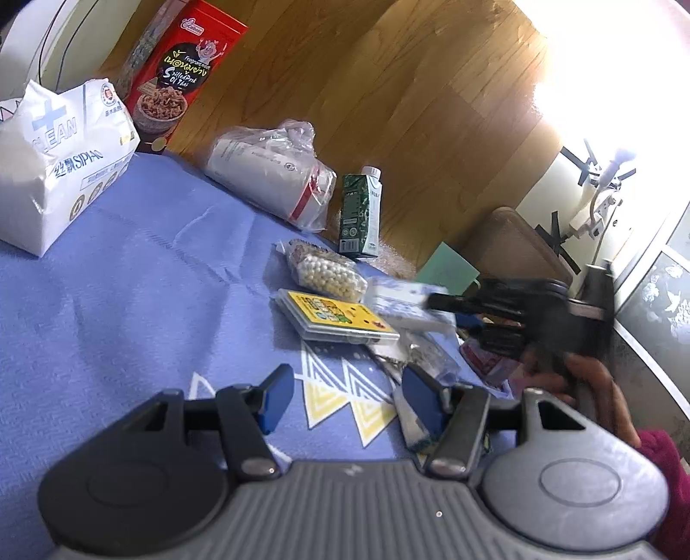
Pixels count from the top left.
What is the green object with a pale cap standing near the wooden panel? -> A drink carton
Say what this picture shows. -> A gripper's view of a blue-covered table with assorted packaged goods, while a person on the right holds a dark device.
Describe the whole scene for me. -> A table covered in blue cloth holds several packaged items, including a red snack package, a white pack of tissues or similar, a carton and a flat yellow case. A wooden panel stands behind them, and the view is tilted. On the right, a person's hand holds a dark, blurred device, while black gripper fingers with blue parts fill the bottom edge.
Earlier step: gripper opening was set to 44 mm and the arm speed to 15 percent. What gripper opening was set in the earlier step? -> 44 mm
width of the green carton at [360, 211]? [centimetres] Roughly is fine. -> 6 centimetres
